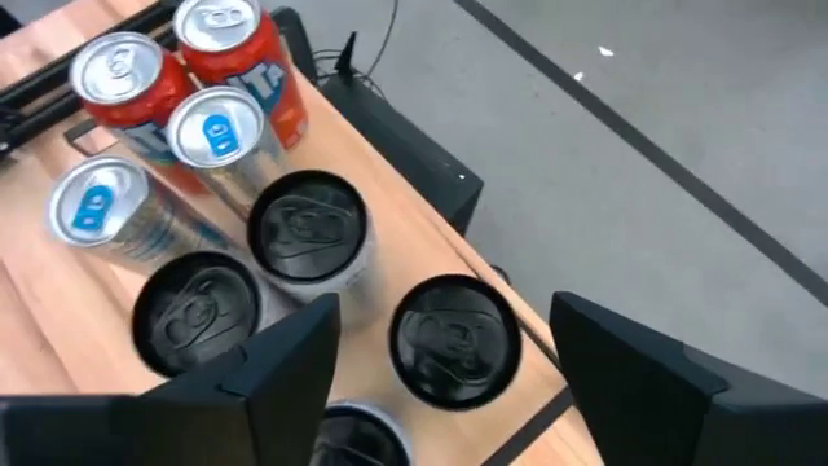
The sideways correction needed to align the end effector with the black-lidded can at <208, 302> is 96 mm to the left.
In the photo, the silver can at <119, 218> is found to the left of the gripper.
Measured from the fingertips in the gripper frame, the black-topped can at <456, 330> lies 8 mm to the right, 43 mm down and 55 mm forward.
Moving straight along its axis, the tool tip reaches the level of the silver can at <119, 218> after 105 mm.
